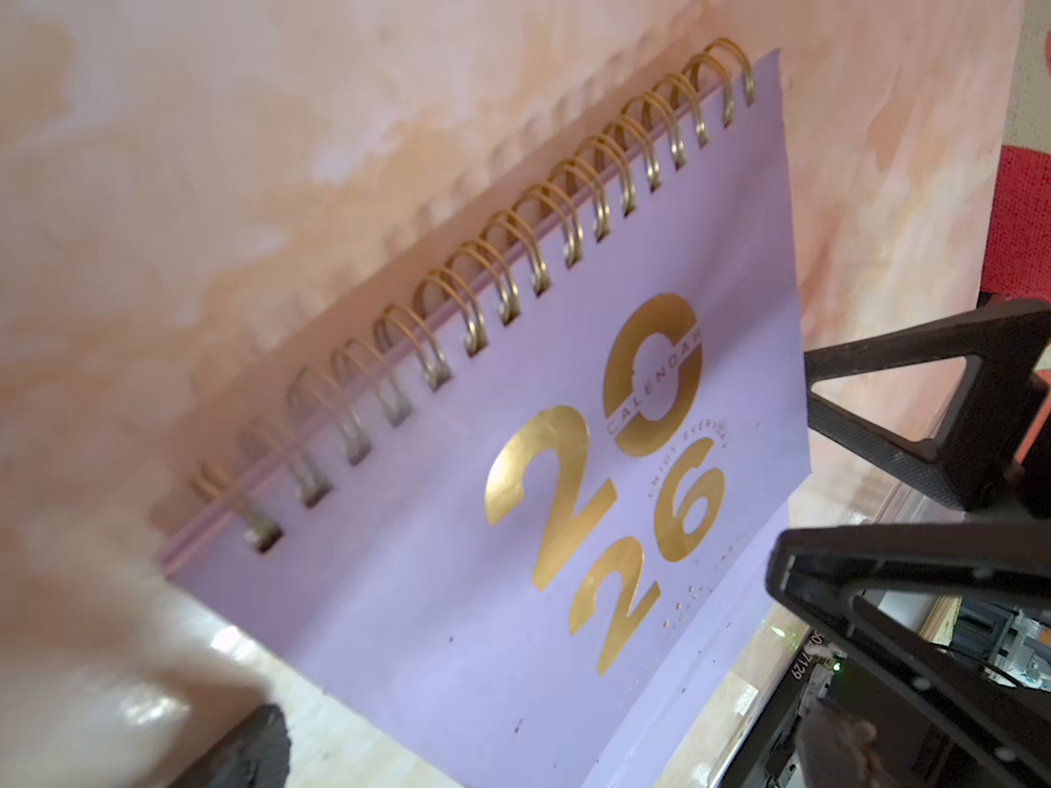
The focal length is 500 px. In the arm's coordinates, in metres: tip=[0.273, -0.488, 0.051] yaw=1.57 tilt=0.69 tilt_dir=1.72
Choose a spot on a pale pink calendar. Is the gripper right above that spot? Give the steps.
Pale pink calendar: at (507, 581)
Spot straight below the gripper: (471, 652)
Gap right in the image ≈ 0.010 m
Gap up in the image ≈ 0.013 m
Image right, in the arm's axes = (cos(yaw), sin(yaw)) = (cos(1.57), sin(1.57)) = (0.001, 1.000)
Image up, in the arm's axes = (-sin(yaw), cos(yaw)) = (-1.000, 0.001)
Move = gap right · image right + gap up · image up = 0.010 · (0.001, 1.000) + 0.013 · (-1.000, 0.001) = (-0.013, 0.010) m
New position = tip + move = (0.273, -0.488) + (-0.013, 0.010) = (0.260, -0.478) m
Distance to move = √((-0.013)² + 0.010²) = 0.016 m
Lined up (within 0.02 m)? 0.016 < 0.02, so yes
